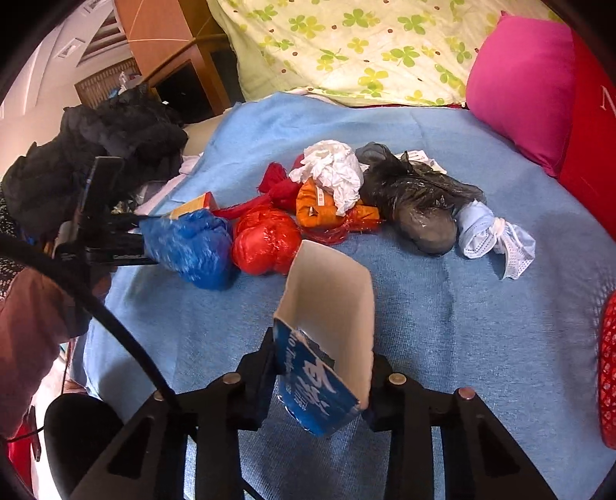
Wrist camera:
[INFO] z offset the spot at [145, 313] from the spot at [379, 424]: 0.156 metres
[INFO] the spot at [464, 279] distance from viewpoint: 0.151 metres
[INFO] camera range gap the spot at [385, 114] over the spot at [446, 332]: 0.291 metres
